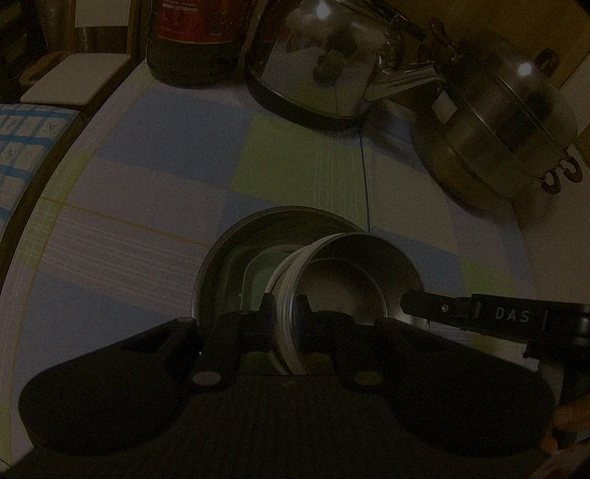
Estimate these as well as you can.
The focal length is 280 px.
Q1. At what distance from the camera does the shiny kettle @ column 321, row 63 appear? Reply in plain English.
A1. 31.4 centimeters or so.

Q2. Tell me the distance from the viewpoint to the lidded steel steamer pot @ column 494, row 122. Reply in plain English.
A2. About 29.4 centimeters.

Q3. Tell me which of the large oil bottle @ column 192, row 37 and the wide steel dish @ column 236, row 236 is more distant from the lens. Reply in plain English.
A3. The large oil bottle, I'd say.

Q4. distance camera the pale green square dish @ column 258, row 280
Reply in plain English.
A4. Roughly 25.2 centimeters from the viewpoint.

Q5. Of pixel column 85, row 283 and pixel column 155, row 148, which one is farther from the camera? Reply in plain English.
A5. Pixel column 155, row 148 is further away.

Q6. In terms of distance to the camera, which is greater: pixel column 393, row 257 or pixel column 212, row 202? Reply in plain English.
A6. That's pixel column 212, row 202.

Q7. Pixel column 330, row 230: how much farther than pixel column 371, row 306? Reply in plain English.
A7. My estimate is 8.2 centimeters.

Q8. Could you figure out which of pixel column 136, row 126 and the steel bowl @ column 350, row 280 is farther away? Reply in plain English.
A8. Pixel column 136, row 126 lies farther out.

